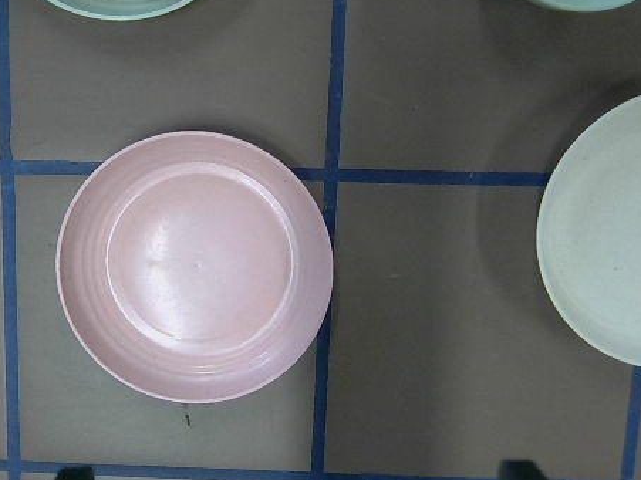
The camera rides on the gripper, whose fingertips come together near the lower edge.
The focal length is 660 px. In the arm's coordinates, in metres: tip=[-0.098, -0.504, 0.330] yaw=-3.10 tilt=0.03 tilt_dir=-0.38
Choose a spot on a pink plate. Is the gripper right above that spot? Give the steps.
Pink plate: pixel (195, 253)
Going straight down, the gripper lands at: (272, 272)
Error right in the picture ≈ -0.058 m
Error up in the picture ≈ 0.014 m
Picture right, in the arm's axes = (cos(yaw), sin(yaw)) = (cos(-3.10), sin(-3.10)) = (-0.999, -0.042)
Picture up, in the arm's axes = (-sin(yaw), cos(yaw)) = (0.042, -0.999)
Move = error right * picture right + error up * picture up = -0.058 * (-0.999, -0.042) + 0.014 * (0.042, -0.999) = (0.059, -0.012) m
Target = tip + move = (-0.098, -0.504) + (0.059, -0.012) = (-0.039, -0.516) m
Length of the move = sqrt(0.059^2 + (-0.012)^2) = 0.060 m
Lined up (within 0.02 m)? 0.060 >= 0.02, so no
